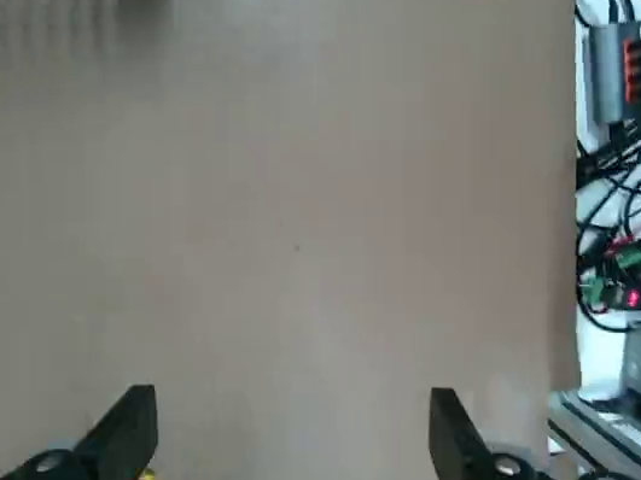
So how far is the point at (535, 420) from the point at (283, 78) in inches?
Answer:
around 18 inches
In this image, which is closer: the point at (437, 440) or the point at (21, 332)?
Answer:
the point at (437, 440)
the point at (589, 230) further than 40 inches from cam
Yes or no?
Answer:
no
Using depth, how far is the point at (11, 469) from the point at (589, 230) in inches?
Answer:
around 25 inches
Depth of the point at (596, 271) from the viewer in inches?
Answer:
around 20 inches
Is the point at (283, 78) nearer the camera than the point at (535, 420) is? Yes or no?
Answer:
yes
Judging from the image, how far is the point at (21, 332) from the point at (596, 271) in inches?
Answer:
around 24 inches
